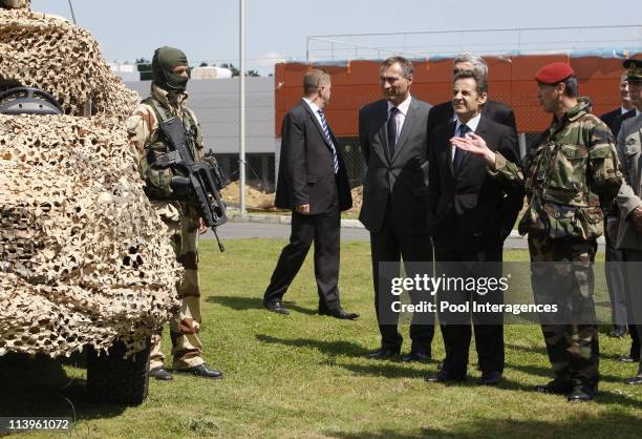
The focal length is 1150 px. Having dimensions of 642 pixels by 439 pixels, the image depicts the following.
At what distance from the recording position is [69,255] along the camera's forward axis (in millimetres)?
5879

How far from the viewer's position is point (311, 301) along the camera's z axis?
12047 mm

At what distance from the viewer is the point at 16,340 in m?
5.60

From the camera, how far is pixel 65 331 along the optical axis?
5.76m

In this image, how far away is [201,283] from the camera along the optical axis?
13289mm

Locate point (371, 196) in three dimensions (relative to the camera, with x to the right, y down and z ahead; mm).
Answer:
(404, -179, 9164)

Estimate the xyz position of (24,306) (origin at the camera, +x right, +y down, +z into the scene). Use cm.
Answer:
(-145, 42, 564)

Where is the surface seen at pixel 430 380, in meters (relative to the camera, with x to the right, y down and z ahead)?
(0.75, 1.11, 7.93)

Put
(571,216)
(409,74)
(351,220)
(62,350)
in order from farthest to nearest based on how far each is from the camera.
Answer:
1. (351,220)
2. (409,74)
3. (571,216)
4. (62,350)

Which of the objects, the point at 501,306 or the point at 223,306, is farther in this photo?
the point at 223,306

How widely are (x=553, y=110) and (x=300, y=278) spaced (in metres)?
6.87

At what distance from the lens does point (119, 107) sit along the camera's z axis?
8734 mm

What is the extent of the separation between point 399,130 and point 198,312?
2.22m

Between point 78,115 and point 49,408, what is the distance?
92.1 inches

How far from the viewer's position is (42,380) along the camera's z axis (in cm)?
767

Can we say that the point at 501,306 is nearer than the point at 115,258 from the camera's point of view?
No

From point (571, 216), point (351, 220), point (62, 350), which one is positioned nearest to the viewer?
point (62, 350)

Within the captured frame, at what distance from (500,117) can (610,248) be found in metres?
2.26

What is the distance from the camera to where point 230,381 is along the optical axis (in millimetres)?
7863

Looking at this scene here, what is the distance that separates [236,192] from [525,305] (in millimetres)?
23854

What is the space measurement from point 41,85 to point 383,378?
3.10 m

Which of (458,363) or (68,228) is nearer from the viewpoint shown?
(68,228)

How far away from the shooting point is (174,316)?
256 inches
